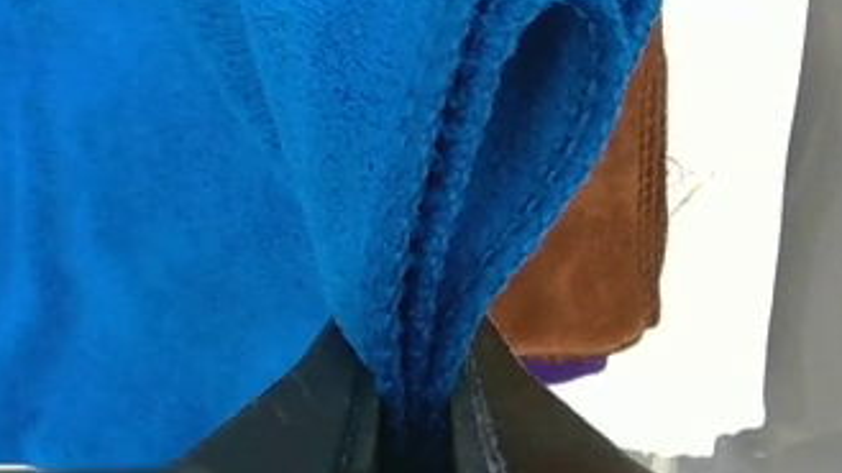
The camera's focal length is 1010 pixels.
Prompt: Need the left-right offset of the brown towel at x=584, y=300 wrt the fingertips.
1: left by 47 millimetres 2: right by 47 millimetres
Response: 2

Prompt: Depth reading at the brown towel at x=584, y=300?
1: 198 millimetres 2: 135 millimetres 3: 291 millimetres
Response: 3

